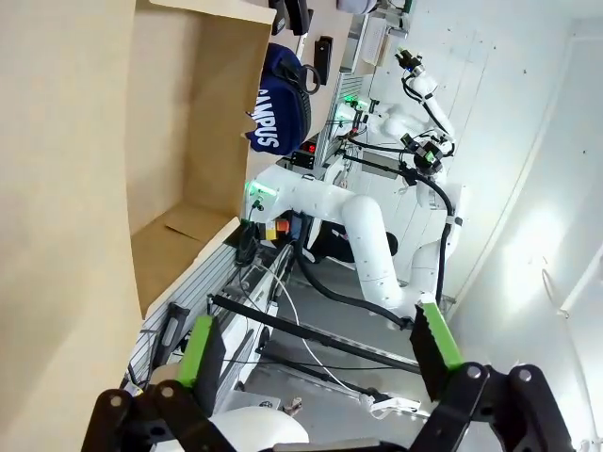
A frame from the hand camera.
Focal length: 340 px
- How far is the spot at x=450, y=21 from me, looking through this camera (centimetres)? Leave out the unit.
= 270.1
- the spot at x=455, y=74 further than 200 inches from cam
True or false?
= False.
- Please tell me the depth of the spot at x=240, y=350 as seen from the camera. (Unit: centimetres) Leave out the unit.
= 116.4
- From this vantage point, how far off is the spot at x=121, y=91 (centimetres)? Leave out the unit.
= 15.1
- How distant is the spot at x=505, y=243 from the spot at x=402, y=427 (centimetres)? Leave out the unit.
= 222.0
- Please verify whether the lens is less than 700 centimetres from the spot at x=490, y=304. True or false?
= True.
